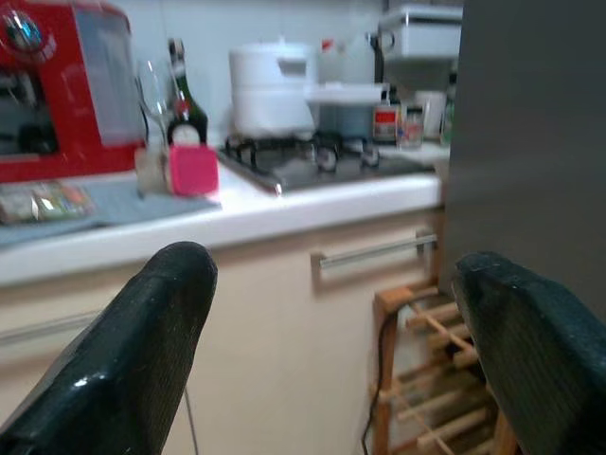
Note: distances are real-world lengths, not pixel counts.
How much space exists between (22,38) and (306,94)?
0.47m

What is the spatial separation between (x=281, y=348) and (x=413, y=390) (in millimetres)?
269

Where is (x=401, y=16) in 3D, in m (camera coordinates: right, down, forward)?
(0.245, -0.543, 0.981)

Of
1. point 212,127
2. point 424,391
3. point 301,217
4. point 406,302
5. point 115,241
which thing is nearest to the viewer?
point 115,241

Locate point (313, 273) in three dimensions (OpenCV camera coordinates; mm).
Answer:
(11, 62, 524)

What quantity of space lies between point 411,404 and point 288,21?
36.01 inches

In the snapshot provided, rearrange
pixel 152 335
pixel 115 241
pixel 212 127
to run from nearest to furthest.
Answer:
pixel 152 335, pixel 115 241, pixel 212 127

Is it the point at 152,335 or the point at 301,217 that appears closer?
the point at 152,335

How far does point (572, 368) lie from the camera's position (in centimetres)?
6.0

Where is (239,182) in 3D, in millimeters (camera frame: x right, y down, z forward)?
(-104, -71, 606)

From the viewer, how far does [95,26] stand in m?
0.62

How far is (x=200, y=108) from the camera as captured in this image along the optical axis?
0.85 meters

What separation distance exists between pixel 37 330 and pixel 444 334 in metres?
0.48

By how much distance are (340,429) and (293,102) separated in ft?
2.00

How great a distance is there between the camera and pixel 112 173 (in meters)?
0.70

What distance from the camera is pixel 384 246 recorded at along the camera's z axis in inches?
21.96

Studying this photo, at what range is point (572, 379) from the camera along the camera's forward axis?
6.0 cm

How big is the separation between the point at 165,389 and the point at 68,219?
1.364 feet

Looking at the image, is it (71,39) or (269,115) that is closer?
(71,39)

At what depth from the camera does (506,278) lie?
0.08 m

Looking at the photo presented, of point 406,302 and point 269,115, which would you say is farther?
point 269,115

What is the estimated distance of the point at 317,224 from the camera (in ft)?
1.61

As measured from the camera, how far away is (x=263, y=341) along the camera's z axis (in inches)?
20.70
